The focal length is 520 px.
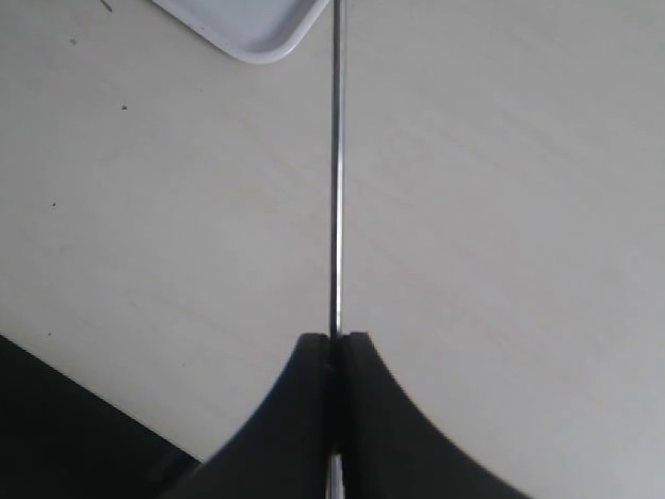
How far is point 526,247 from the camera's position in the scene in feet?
1.12

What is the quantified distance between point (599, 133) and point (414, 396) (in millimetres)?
207

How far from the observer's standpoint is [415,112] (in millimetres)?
341

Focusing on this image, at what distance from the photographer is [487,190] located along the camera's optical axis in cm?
34.1

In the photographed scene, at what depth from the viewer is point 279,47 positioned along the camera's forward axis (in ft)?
1.09

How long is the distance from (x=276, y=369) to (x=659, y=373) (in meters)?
0.24

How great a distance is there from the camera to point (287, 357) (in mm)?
344

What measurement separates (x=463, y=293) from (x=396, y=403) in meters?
0.27

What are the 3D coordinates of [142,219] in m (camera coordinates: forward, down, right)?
(0.345, -0.020, -0.125)

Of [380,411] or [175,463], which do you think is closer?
[380,411]

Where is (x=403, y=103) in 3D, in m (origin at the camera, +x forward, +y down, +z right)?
(0.341, -0.095, 0.046)

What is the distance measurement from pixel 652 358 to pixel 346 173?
22.8 cm

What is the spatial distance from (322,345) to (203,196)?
0.26 metres

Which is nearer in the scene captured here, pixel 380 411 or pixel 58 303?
pixel 380 411

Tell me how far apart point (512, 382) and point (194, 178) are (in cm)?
24.4

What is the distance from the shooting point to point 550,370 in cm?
34.2

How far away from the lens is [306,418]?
0.270 feet

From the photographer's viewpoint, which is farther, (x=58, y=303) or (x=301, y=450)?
(x=58, y=303)

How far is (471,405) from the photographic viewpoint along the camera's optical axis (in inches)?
13.50

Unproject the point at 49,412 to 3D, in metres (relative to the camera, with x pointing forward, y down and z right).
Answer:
(0.347, 0.105, -0.183)

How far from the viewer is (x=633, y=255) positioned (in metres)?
0.34
